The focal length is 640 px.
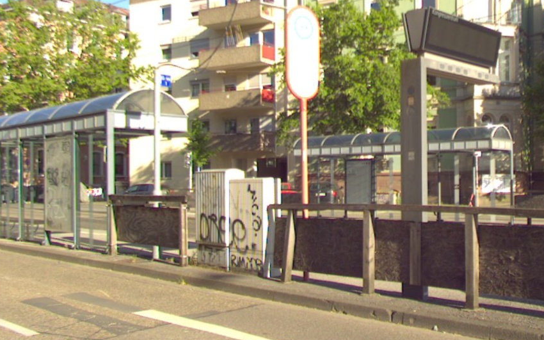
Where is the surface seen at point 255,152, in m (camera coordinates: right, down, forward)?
(-0.94, -1.08, 40.88)

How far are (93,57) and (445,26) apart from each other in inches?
1570

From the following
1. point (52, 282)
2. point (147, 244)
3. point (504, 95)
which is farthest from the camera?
point (504, 95)

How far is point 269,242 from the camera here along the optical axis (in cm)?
884

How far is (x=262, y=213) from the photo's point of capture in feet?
29.1

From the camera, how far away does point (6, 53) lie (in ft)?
156

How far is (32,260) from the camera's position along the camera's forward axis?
12863 mm

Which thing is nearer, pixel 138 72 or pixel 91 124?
pixel 91 124

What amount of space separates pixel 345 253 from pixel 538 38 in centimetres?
3555

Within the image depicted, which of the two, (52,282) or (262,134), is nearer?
(52,282)

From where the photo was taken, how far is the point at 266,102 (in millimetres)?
41357

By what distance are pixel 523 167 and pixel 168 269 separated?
31907mm

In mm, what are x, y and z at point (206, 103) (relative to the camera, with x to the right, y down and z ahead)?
(-4155, -4296, 43488)

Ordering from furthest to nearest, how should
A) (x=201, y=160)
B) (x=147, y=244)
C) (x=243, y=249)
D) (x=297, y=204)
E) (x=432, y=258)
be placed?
(x=201, y=160)
(x=147, y=244)
(x=243, y=249)
(x=297, y=204)
(x=432, y=258)

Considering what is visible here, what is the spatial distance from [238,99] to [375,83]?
1396cm

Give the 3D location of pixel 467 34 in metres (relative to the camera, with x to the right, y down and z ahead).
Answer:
(2.35, -1.59, 7.42)

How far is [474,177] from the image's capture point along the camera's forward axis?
19478mm

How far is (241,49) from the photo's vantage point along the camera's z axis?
4177 cm

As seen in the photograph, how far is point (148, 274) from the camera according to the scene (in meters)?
9.95

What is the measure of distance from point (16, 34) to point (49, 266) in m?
38.0

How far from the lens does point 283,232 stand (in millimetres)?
8662

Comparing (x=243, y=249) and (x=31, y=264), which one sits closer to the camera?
(x=243, y=249)

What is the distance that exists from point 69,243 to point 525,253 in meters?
11.6
